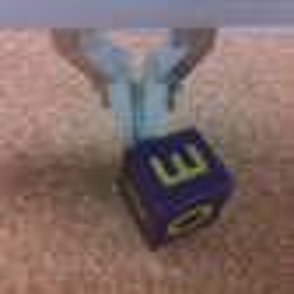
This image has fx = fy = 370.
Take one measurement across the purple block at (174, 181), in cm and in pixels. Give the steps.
True size ≈ 4.4 cm
Edges: (156, 141), (195, 226)
Size in the image = sqrt((195 - 156)^2 + (226 - 141)^2) = 94 px
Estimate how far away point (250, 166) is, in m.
0.203
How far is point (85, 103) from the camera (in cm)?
23.0
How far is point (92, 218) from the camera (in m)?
0.174
